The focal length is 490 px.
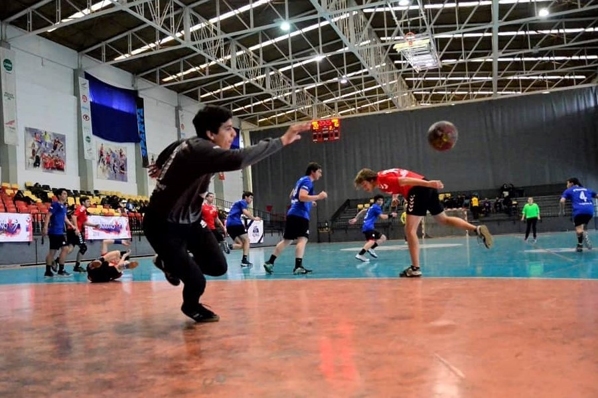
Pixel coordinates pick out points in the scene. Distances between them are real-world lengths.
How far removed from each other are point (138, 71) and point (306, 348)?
86.0ft

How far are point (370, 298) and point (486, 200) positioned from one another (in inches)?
1083

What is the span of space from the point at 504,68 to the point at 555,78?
509 cm

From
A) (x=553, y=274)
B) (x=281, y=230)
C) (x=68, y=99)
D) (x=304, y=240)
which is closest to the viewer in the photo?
(x=553, y=274)

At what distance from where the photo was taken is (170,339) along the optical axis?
9.12 ft

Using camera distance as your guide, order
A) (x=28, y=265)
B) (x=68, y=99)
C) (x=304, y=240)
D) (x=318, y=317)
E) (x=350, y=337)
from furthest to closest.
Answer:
1. (x=68, y=99)
2. (x=28, y=265)
3. (x=304, y=240)
4. (x=318, y=317)
5. (x=350, y=337)

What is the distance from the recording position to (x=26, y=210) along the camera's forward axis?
1609cm

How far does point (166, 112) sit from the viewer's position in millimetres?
28688

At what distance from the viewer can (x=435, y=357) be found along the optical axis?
82.1 inches

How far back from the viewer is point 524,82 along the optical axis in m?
34.6

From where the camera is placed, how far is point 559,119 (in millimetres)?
31109

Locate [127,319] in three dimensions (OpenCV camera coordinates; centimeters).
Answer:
(-126, 88, 361)

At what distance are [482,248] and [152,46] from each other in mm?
17957

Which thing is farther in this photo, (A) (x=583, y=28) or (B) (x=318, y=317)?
(A) (x=583, y=28)

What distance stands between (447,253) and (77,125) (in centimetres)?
1818

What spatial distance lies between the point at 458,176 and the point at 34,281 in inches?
1116

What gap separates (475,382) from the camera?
173cm

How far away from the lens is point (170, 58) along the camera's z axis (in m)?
25.3

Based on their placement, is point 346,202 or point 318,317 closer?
point 318,317

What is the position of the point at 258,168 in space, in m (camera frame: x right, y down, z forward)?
(-3.00, -2.26, 36.56)

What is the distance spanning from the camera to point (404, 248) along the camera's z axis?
1502 centimetres

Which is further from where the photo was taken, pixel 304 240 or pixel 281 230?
pixel 281 230

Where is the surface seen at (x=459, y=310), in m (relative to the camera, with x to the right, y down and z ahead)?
(1.06, 0.74, 3.26)
